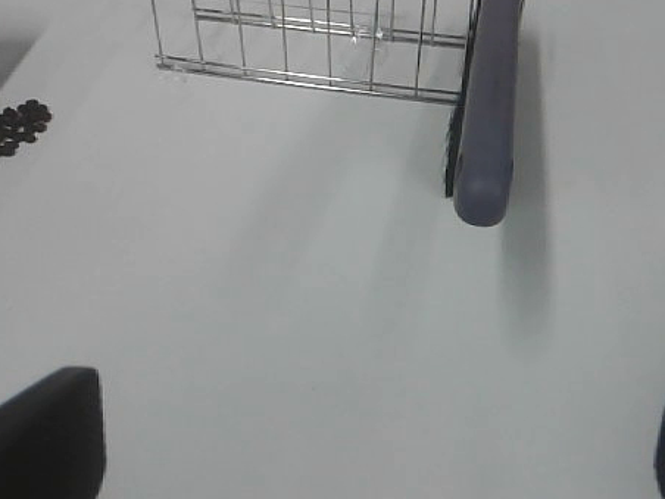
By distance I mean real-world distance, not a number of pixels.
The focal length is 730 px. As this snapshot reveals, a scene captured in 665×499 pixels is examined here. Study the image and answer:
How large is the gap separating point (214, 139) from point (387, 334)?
0.731 ft

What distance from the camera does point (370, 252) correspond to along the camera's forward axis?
0.494m

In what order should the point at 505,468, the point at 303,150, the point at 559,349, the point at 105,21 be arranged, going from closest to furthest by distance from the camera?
the point at 505,468 < the point at 559,349 < the point at 303,150 < the point at 105,21

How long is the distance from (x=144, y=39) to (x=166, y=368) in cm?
34.6

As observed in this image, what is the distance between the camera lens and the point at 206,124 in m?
0.585

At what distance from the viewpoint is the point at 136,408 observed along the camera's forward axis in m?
0.424

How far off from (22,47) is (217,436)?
1.377 feet

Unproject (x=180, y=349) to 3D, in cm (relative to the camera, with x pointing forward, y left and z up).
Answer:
(44.8, 9.0, -5.9)

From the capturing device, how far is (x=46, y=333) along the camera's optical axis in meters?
0.459

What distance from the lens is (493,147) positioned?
1.160 ft

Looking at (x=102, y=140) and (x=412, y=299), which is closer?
(x=412, y=299)

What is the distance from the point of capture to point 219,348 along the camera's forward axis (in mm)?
448

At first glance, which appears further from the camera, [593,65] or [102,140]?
[593,65]

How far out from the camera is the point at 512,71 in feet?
1.404

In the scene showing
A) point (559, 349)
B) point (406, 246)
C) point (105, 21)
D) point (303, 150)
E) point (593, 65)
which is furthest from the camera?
point (105, 21)

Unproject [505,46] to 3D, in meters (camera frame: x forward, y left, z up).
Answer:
(0.448, -0.107, 0.126)

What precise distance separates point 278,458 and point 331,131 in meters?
0.271

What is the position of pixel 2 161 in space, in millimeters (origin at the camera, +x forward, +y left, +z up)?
(560, 241, 65)

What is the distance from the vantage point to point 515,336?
1.466ft

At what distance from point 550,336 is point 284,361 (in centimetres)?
16.3

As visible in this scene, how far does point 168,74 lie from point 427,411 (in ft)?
1.221

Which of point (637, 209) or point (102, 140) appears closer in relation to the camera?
point (637, 209)

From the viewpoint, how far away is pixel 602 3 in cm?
68.9
